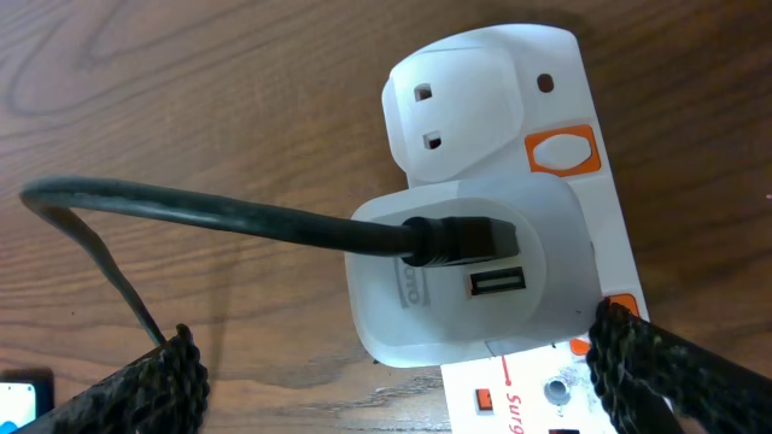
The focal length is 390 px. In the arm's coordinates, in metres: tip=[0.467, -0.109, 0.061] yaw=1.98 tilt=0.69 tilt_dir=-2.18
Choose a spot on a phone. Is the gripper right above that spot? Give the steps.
Phone: at (25, 383)
Where the gripper would land: (399, 350)
Offset right in the picture ~ -0.302 m
Offset up in the picture ~ -0.058 m
Picture right, in the arm's axes = (cos(yaw), sin(yaw)) = (cos(1.98), sin(1.98)) = (-0.398, 0.917)
Picture up, in the arm's axes = (-sin(yaw), cos(yaw)) = (-0.917, -0.398)
Move = offset right * picture right + offset up * picture up = -0.302 * (-0.398, 0.917) + (-0.058) * (-0.917, -0.398) = (0.173, -0.254) m
New position = tip + move = (0.467, -0.109) + (0.173, -0.254) = (0.640, -0.363) m
Length of the move = sqrt(0.173**2 + (-0.254)**2) = 0.307 m
Lined up (within 0.02 m)? 0.307 >= 0.02, so no
